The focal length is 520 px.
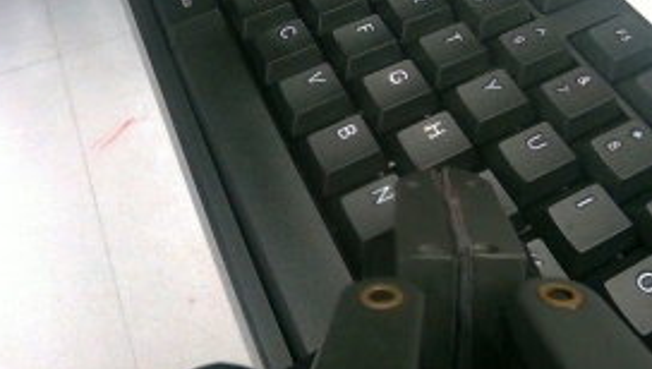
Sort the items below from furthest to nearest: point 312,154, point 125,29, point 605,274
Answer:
point 125,29 → point 312,154 → point 605,274

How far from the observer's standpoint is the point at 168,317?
0.419 ft

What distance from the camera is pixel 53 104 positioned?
0.543 feet

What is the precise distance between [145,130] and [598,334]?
13.4 centimetres

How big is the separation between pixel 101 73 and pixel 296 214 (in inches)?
3.59

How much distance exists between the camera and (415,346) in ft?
0.20

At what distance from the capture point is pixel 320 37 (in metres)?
0.15

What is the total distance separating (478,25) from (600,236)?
0.07 meters

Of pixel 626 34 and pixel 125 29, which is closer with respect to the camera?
pixel 626 34

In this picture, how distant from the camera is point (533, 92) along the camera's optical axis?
125mm

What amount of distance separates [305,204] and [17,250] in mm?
77

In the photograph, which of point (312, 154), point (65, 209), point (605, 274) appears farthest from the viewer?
point (65, 209)

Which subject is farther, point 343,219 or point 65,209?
point 65,209

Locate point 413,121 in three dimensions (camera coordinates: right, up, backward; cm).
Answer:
(2.2, 1.5, -12.6)

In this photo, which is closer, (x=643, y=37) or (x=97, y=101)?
(x=643, y=37)

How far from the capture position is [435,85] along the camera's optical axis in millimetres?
131

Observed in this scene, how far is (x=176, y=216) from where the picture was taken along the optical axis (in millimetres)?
141

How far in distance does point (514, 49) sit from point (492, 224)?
7.1 cm

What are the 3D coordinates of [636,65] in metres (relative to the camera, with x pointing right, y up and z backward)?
(0.080, 0.031, -0.125)

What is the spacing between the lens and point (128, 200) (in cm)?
14.5

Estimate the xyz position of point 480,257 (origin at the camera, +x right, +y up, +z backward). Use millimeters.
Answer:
(22, -10, -71)

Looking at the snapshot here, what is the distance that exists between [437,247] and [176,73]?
101mm

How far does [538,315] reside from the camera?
6.2 cm
